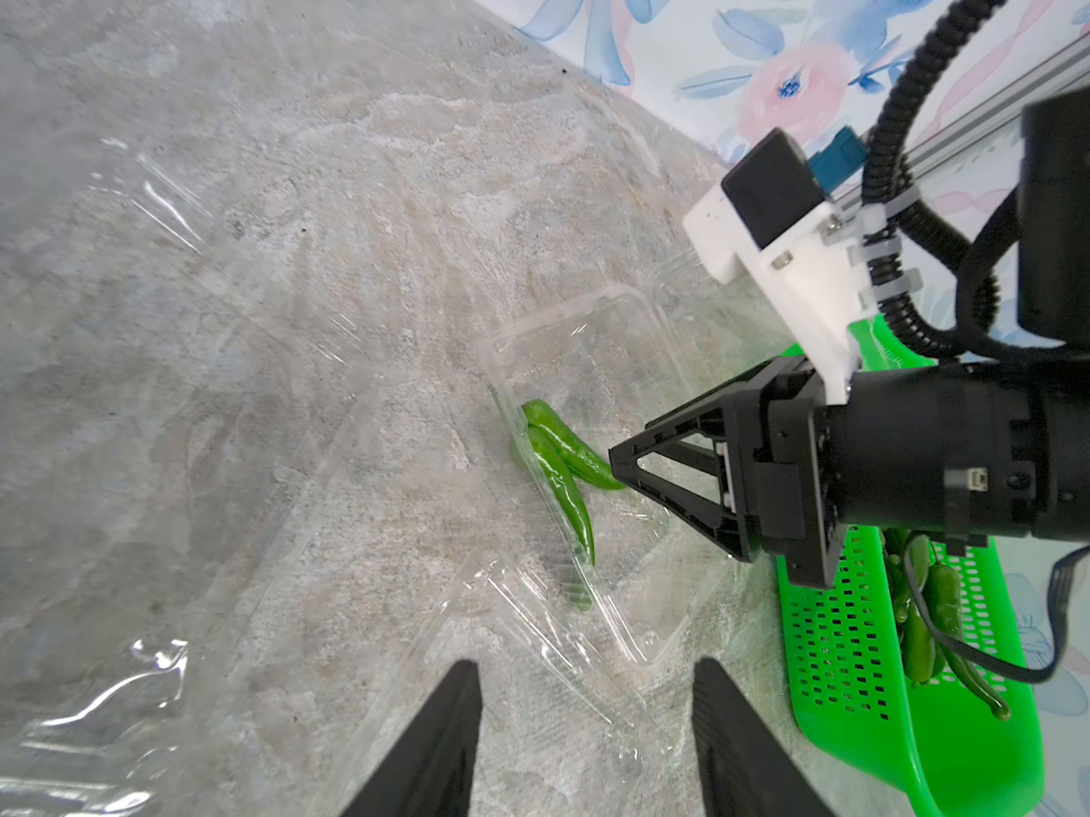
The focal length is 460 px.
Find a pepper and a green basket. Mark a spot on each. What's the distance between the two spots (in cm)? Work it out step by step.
Pepper: at (582, 457), depth ≈ 26.7 cm
Green basket: at (891, 736), depth ≈ 27.3 cm
Offset across the image ≈ 24.3 cm
Depth offset = 27.3 - 26.7 = 0.6 cm
Distance = √(offset across the image² + depth offset²) = √(24.3² + 0.6²) = 24.3 cm
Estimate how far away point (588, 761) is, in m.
0.25
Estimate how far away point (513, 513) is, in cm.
25.8
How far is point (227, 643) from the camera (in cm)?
17.3
